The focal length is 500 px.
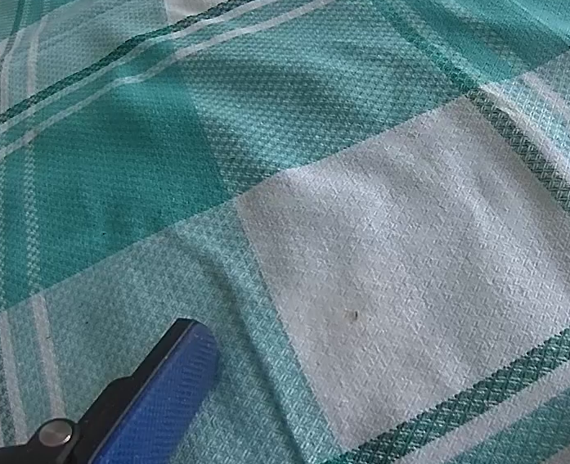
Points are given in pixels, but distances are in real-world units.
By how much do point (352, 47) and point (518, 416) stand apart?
12.8 centimetres

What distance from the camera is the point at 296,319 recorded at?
12.0cm

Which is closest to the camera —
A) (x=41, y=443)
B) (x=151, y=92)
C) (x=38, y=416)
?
(x=41, y=443)

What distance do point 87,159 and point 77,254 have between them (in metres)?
0.038

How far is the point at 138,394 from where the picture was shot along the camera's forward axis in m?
0.090

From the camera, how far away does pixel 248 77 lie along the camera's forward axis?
0.549ft

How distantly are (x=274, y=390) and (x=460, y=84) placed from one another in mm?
105

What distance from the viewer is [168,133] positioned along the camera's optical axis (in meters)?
0.163

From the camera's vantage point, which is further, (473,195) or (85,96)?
(85,96)

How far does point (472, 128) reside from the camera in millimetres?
135

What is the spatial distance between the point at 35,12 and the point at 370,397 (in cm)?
26.6

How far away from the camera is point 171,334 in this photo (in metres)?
0.111

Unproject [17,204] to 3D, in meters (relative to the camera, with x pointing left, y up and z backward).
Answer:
(0.099, 0.007, -0.166)

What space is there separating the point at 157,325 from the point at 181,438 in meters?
0.030

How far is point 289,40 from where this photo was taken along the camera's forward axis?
17.3 cm

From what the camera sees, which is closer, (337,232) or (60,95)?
(337,232)

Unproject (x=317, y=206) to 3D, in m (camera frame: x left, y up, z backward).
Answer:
(-0.009, 0.007, -0.135)

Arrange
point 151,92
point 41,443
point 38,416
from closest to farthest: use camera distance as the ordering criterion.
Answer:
point 41,443 → point 38,416 → point 151,92

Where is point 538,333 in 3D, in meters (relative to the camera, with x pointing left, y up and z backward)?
(-0.056, -0.024, -0.102)

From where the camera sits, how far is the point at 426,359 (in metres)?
0.107

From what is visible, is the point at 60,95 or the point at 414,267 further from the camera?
the point at 60,95

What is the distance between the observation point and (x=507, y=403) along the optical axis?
97 mm

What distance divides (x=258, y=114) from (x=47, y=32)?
14.8cm
